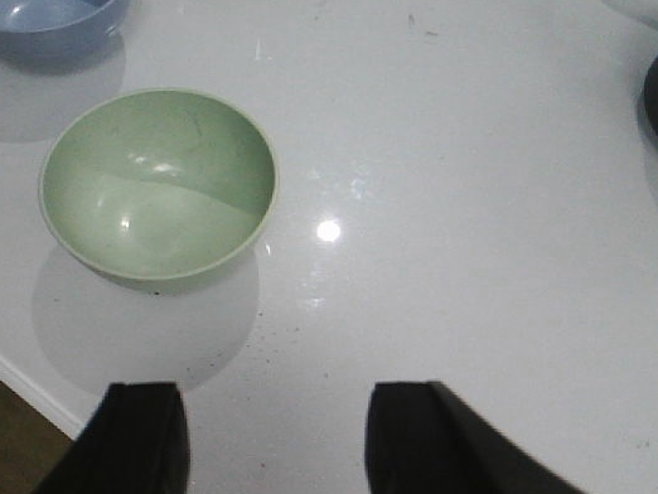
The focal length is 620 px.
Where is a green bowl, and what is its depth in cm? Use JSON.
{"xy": [158, 183], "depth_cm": 40.6}
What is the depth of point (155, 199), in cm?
40.2
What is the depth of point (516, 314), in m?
0.381
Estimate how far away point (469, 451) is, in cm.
8.9
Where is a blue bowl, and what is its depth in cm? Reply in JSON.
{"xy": [34, 18], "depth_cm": 48.8}
